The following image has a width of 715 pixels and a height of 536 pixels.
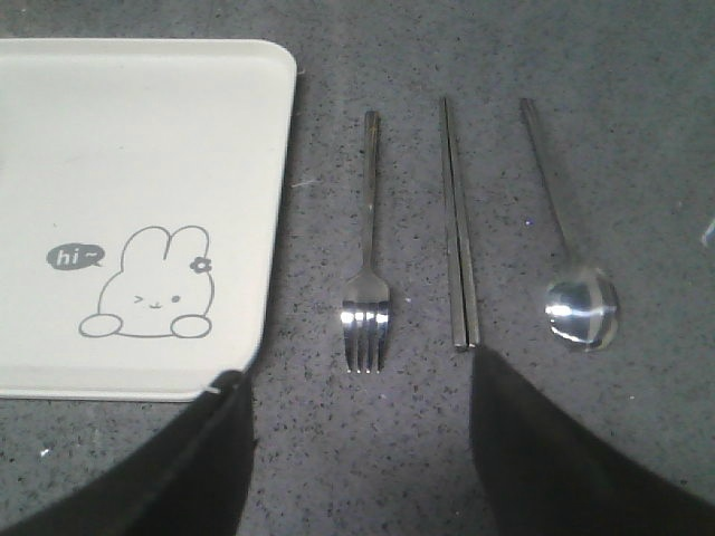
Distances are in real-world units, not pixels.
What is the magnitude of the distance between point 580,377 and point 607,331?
3.1 centimetres

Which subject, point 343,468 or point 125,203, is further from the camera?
point 125,203

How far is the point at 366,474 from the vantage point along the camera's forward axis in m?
0.24

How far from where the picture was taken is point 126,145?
1.174 ft

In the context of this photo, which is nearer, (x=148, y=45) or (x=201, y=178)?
(x=201, y=178)

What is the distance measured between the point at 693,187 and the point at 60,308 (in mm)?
364

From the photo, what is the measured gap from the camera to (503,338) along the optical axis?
0.912 feet

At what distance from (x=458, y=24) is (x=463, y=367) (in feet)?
0.93

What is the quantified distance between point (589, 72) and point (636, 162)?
88mm

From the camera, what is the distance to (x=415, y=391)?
264mm

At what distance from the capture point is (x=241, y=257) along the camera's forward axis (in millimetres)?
307

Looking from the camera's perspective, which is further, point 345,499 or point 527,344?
point 527,344

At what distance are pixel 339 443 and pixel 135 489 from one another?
0.19 metres

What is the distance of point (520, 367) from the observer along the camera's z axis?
269mm

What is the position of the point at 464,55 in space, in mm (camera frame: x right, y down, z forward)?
(81, -146, 405)

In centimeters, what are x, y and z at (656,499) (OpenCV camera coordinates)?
(3.6, 2.9, 6.6)

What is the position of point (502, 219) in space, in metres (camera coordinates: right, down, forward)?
(0.086, -0.021, 0.320)

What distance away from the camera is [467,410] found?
258 millimetres

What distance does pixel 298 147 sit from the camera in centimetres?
35.6

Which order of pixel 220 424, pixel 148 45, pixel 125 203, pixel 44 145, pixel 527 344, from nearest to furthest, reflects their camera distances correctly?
pixel 220 424 < pixel 527 344 < pixel 125 203 < pixel 44 145 < pixel 148 45

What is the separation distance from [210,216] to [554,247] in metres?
0.20

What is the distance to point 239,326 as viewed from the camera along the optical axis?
0.926 feet

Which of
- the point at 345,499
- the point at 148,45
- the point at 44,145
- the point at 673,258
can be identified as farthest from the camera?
the point at 148,45
